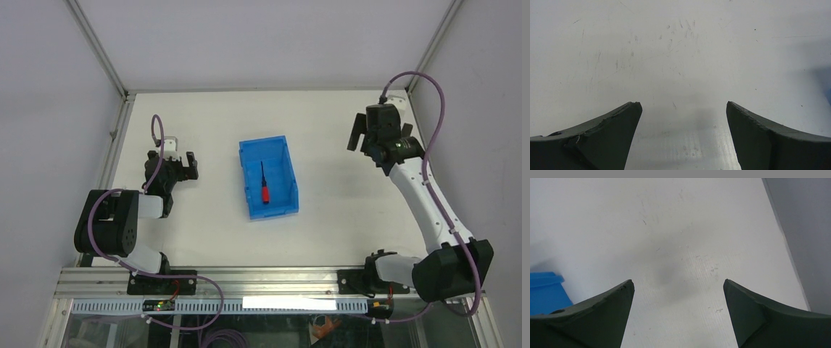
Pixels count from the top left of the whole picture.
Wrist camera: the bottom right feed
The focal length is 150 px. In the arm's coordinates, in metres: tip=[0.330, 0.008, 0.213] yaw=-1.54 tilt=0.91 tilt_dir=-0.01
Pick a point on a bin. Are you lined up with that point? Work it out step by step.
Bin: pixel (546, 289)
Where the gripper would land if it went straight down: (676, 274)
Offset right in the image ~ -0.244 m
Offset up in the image ~ -0.025 m
Image right, in the arm's axes = (cos(yaw), sin(yaw)) = (cos(-1.54), sin(-1.54)) = (0.031, -1.000)
Image up, in the arm's axes = (-sin(yaw), cos(yaw)) = (1.000, 0.031)
Move = offset right * image right + offset up * image up = -0.244 * (0.031, -1.000) + (-0.025) * (1.000, 0.031) = (-0.033, 0.243) m
New position = tip + move = (0.330, 0.008) + (-0.033, 0.243) = (0.297, 0.251) m
Length of the move = sqrt((-0.033)**2 + 0.243**2) = 0.245 m
Lined up (within 0.02 m)? 0.245 >= 0.02, so no
